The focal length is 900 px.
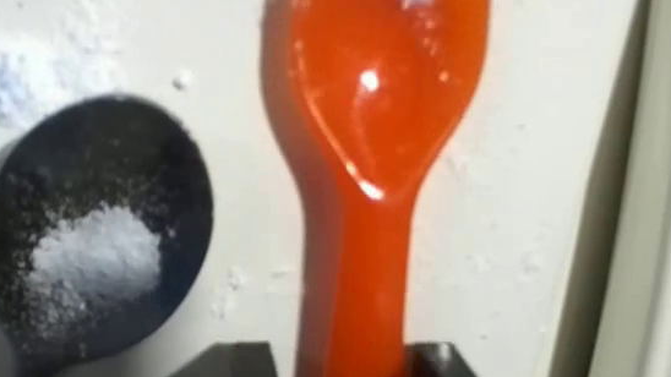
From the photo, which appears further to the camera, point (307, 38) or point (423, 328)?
point (423, 328)

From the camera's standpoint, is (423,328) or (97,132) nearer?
(97,132)

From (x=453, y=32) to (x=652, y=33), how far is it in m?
0.047

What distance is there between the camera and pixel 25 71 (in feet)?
0.505

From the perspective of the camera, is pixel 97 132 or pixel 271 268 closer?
pixel 97 132

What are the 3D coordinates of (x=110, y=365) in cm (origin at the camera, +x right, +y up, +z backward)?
(-4.3, -3.4, -16.7)

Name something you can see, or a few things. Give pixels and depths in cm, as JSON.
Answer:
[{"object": "dark spoon", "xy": [130, 154], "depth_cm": 14.8}, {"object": "orange spoon", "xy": [394, 63], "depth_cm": 15.7}]

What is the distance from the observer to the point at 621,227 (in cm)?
20.9

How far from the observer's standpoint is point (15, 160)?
0.145 meters

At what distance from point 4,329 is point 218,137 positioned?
0.054 metres

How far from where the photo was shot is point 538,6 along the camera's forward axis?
17.2cm

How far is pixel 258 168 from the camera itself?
0.545 ft

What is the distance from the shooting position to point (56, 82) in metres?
0.156

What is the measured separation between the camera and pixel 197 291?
168 millimetres

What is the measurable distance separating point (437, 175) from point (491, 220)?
0.014m

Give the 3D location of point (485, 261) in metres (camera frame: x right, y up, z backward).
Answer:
(0.028, -0.014, -0.179)

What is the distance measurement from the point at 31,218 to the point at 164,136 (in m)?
0.030

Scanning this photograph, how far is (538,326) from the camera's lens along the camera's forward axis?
184 millimetres
